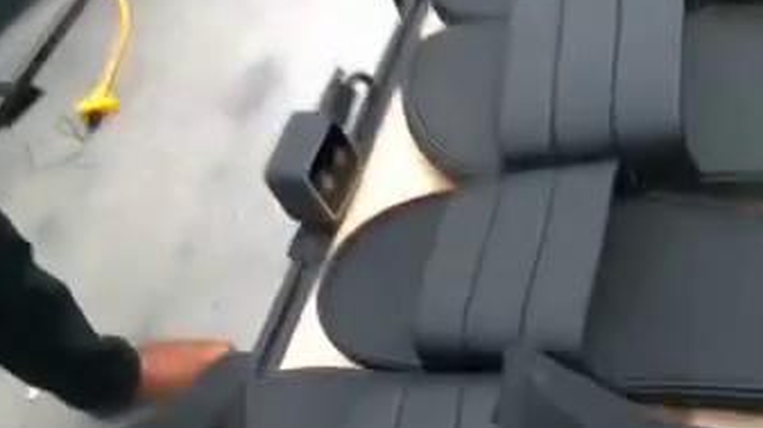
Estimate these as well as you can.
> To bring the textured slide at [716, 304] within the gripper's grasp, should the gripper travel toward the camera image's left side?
no
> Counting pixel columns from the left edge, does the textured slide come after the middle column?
yes
